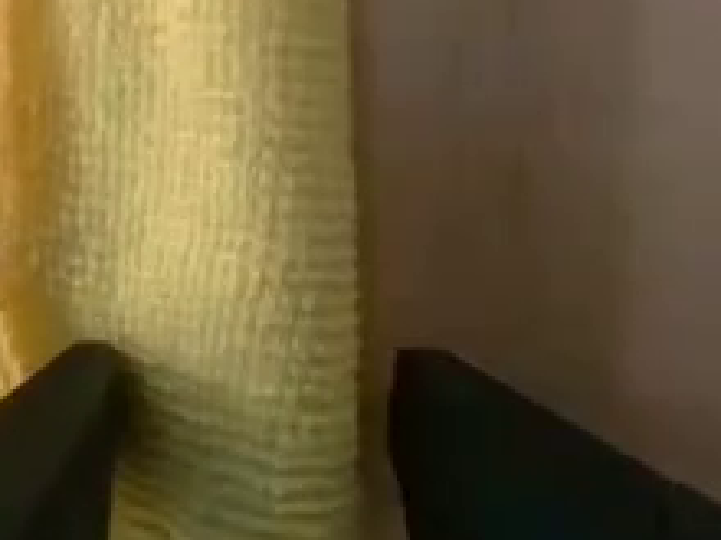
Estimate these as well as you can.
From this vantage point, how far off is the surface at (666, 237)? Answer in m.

0.109 metres

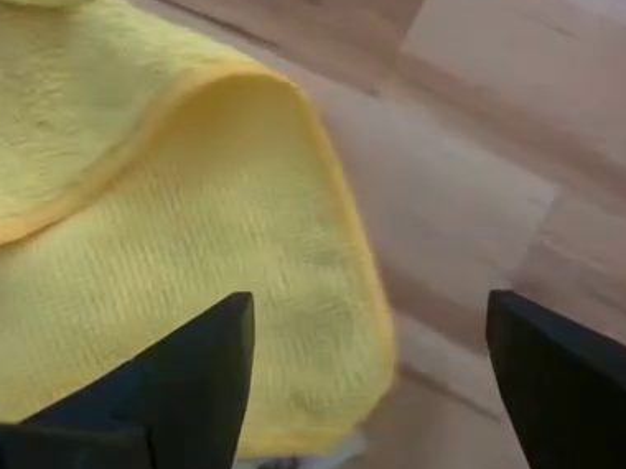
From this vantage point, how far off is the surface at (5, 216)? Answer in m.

0.137 metres

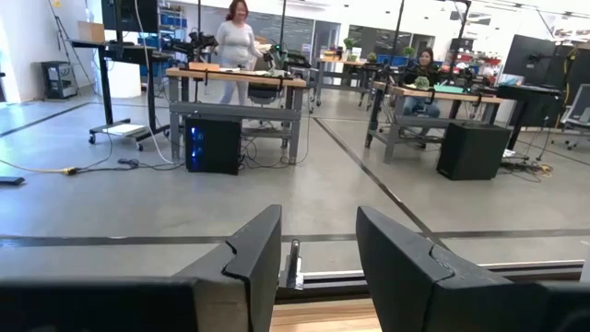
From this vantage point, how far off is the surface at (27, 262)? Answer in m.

1.327 metres

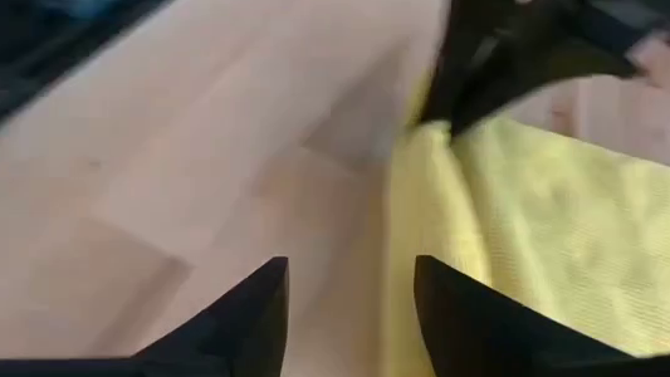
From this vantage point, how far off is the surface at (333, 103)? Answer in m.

0.195 metres

